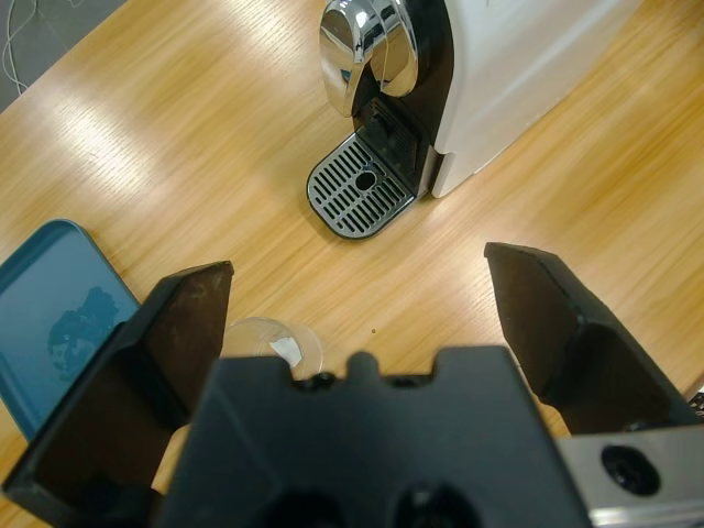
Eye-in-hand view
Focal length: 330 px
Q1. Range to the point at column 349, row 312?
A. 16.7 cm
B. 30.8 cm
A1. B

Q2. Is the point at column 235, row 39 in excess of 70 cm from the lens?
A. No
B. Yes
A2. A

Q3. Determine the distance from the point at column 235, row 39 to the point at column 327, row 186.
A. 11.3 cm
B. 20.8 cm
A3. B

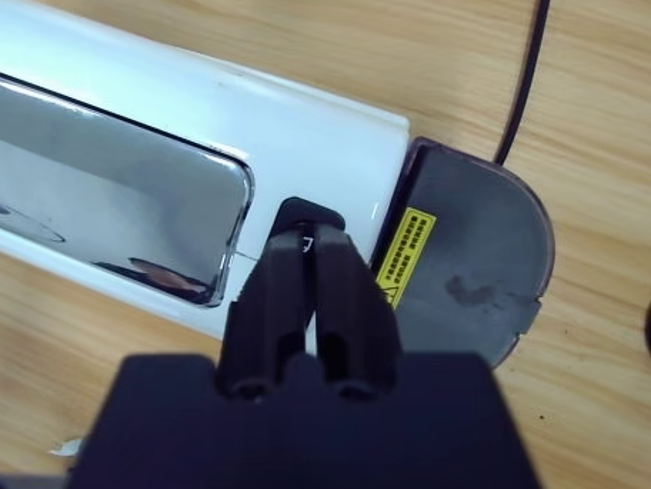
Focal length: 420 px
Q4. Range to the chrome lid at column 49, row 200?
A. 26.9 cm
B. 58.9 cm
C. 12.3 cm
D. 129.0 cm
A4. C

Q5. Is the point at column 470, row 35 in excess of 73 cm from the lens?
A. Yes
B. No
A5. B

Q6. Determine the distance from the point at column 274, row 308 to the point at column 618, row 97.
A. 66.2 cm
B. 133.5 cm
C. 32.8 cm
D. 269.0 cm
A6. C

